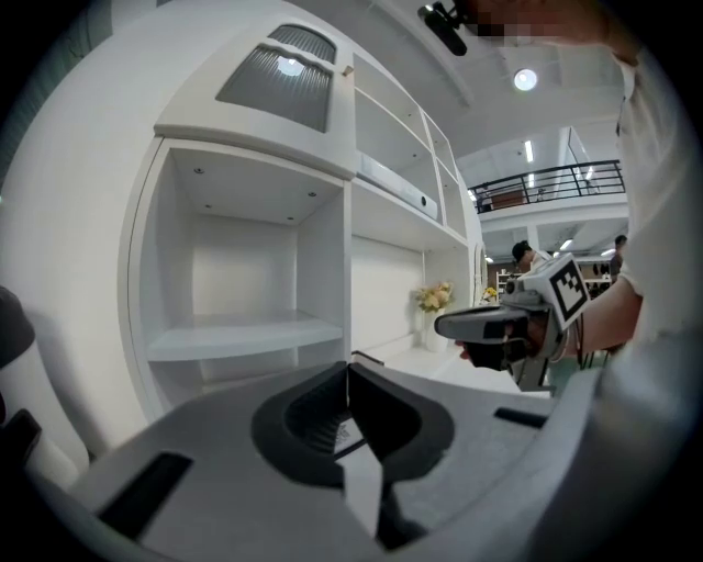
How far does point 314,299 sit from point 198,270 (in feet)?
0.937

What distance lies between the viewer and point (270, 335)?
7.82 inches

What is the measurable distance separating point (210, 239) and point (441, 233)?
0.678m

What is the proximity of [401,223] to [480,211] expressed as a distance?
486.0 cm

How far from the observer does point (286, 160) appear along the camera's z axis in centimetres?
19.4

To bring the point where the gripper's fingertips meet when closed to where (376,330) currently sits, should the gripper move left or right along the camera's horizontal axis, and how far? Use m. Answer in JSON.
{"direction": "right", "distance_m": 0.090}

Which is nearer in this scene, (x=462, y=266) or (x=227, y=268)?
(x=227, y=268)

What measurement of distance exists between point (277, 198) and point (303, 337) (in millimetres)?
247

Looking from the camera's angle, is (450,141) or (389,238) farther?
(450,141)

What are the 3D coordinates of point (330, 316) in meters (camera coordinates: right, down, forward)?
(-0.037, 0.065, 0.281)

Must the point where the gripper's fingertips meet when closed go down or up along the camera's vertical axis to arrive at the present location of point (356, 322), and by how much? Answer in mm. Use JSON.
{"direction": "down", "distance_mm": 100}

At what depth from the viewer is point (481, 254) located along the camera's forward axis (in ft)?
5.974

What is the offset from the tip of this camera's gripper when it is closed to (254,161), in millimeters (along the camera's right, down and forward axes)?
(-135, -207, 62)

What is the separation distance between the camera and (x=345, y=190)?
255 millimetres

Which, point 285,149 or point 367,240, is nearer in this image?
point 285,149

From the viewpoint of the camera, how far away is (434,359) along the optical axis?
60.5 centimetres

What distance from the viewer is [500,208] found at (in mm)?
3172

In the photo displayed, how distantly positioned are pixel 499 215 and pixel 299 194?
4785 millimetres

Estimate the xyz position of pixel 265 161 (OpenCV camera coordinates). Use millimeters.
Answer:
(-113, -155, 177)

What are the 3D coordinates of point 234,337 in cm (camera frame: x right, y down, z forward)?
(-14.8, 7.4, 17.9)

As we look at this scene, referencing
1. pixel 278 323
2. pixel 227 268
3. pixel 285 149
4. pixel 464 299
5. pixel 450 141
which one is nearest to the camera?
pixel 285 149

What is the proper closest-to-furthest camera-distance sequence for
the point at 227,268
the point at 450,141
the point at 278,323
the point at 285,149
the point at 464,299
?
the point at 285,149, the point at 278,323, the point at 227,268, the point at 464,299, the point at 450,141

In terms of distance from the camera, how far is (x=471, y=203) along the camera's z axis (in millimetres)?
1847

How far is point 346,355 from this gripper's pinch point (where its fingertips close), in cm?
15.3

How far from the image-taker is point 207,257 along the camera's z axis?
0.315m

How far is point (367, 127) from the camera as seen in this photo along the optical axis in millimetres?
416

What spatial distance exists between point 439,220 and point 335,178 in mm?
420
